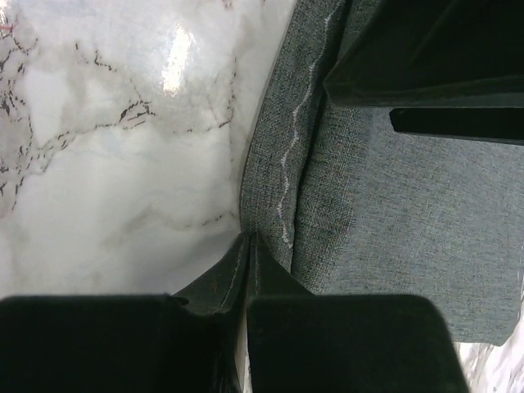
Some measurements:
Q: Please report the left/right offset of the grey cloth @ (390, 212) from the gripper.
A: right 0.080 metres
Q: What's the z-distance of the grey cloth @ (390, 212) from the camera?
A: 0.188 metres
